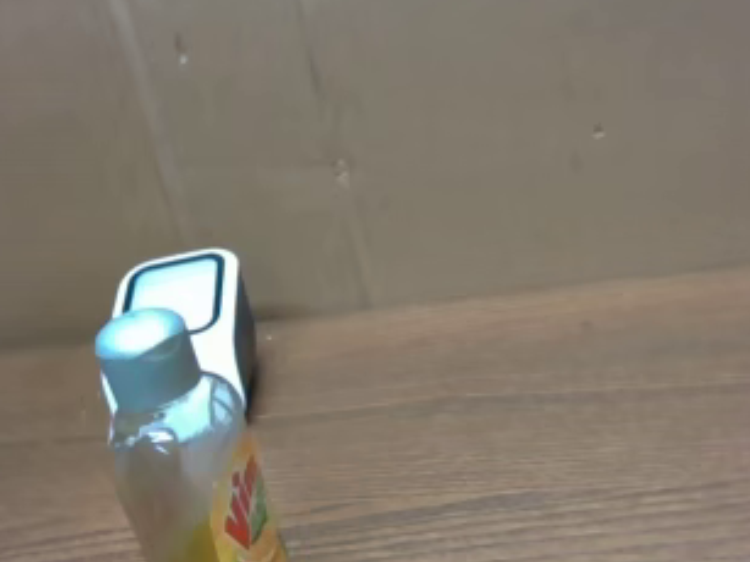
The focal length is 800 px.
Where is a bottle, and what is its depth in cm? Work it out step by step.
Pixel: (189, 477)
Opposite edges: (137, 536), (264, 492)
Apparent size = sqrt((264 - 137)**2 + (536 - 492)**2) = 134 px
Actual size ~ 4.6 cm
Depth = focal length * actual size / apparent size = 800 * 4.6 / 134 = 27.5 cm
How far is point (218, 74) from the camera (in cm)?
59.2
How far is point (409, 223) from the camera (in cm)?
61.9
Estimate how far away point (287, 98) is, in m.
0.592
